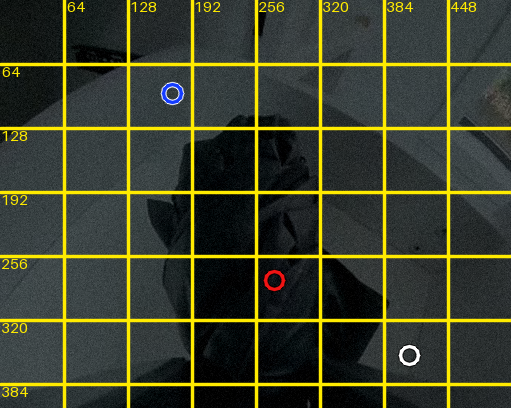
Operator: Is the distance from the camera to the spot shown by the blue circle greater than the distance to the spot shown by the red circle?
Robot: Yep.
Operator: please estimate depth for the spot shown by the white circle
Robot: About 13.8 centimeters from the camera.
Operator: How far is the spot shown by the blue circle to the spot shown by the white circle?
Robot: Roughly 31.5 centimeters in a straight line.
